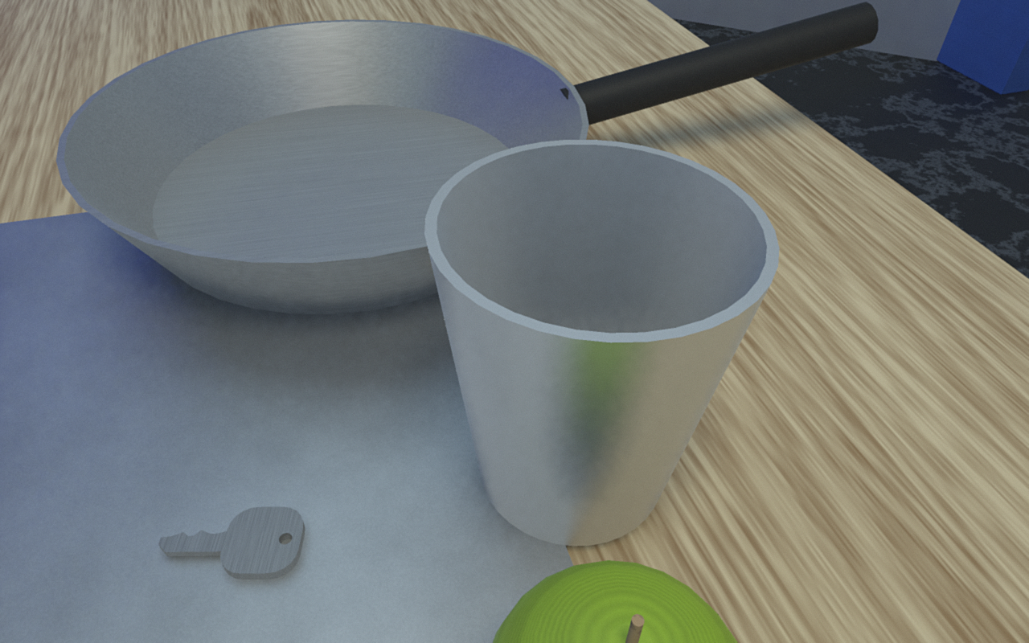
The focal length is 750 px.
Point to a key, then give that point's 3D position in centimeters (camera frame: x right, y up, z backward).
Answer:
(248, 543), at (-8.1, -6.8, -22.8)

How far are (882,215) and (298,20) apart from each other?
0.437 meters

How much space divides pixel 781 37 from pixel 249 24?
15.28 inches

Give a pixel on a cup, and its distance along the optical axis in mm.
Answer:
(596, 268), 245 mm

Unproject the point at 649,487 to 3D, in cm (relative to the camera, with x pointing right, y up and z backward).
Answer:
(3.9, -4.8, -21.7)

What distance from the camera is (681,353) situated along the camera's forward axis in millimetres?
165

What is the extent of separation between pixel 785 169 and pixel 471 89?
0.185 meters

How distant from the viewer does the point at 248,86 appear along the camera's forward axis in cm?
42.8

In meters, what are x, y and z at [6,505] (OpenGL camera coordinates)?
(-0.163, -0.059, -0.240)

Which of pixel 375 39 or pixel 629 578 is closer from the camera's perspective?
pixel 629 578

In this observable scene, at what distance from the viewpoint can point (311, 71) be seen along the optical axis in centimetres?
44.2

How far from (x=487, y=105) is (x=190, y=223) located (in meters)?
0.175

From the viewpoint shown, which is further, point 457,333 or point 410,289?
point 410,289

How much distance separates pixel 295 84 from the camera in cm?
44.1

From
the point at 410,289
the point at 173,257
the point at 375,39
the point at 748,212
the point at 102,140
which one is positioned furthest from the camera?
the point at 375,39

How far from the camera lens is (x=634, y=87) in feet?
1.250

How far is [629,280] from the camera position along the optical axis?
0.799ft

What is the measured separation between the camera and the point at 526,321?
6.39 inches

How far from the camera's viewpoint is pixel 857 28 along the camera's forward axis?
15.48 inches
